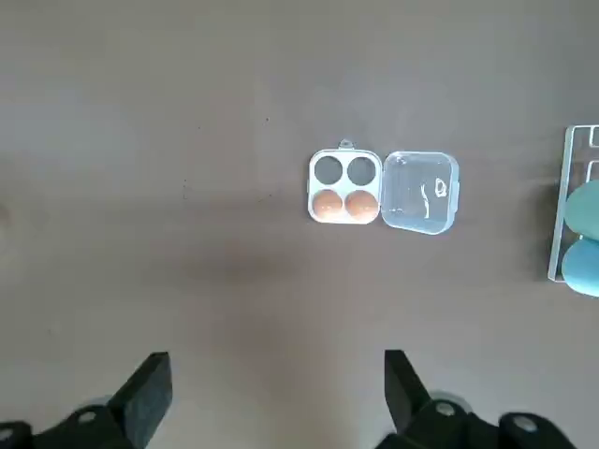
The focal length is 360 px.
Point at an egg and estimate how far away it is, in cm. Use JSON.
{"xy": [360, 203], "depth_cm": 51.1}
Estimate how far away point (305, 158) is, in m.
0.54
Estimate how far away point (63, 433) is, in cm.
9.4
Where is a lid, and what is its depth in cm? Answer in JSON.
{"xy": [421, 180], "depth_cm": 49.6}
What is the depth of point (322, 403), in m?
0.62
